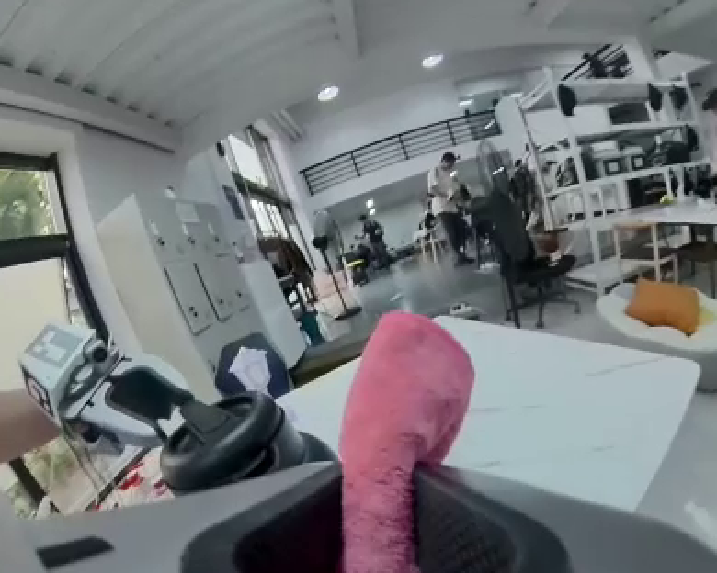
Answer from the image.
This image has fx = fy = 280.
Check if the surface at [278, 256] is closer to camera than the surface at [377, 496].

no

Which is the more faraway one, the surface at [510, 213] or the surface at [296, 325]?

the surface at [296, 325]

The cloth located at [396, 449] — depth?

8 centimeters

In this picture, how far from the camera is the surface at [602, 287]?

186 centimeters

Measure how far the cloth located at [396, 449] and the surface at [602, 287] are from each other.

270 centimeters

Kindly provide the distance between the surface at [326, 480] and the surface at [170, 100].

309 centimeters

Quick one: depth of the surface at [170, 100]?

202 centimeters

